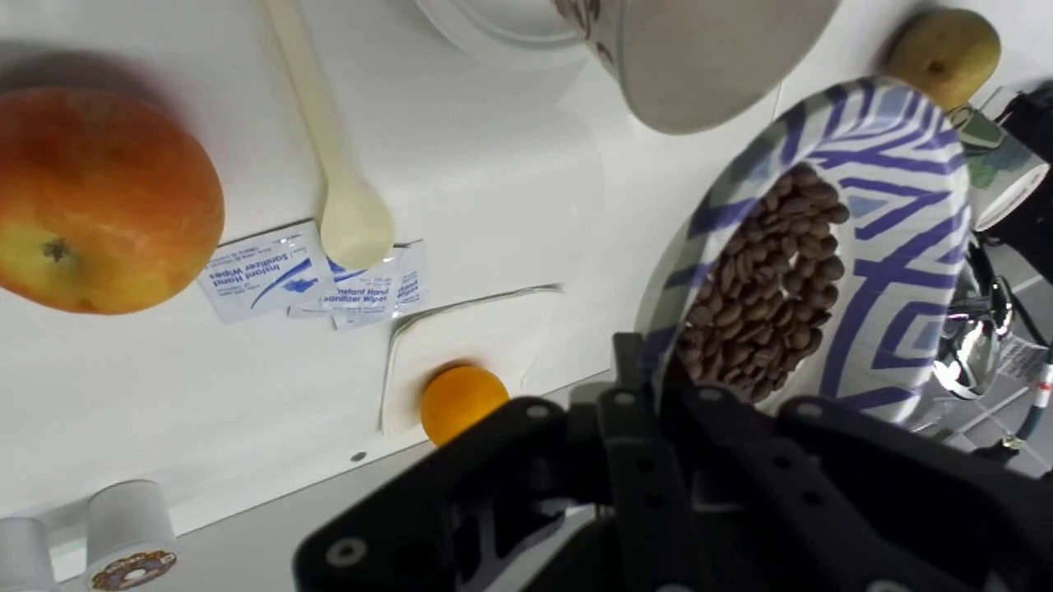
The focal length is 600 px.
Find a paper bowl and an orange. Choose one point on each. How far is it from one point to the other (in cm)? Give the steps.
Paper bowl: at (868, 132), depth: about 14.4 cm
Orange: at (466, 391), depth: about 40.9 cm
Gap in the image plane: about 16.1 cm
Depth gap = 40.9 - 14.4 = 26.5 cm
Straight-line distance = sqrt(gap in the image plane^2 + depth gap^2) = sqrt(16.1^2 + 26.5^2) = 31.0 cm
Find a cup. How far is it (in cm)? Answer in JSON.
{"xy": [133, 556], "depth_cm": 32.1}
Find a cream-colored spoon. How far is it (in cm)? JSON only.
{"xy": [356, 216], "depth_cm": 28.6}
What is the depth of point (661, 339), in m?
0.14
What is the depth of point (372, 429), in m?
0.44
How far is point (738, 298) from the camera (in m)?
0.18
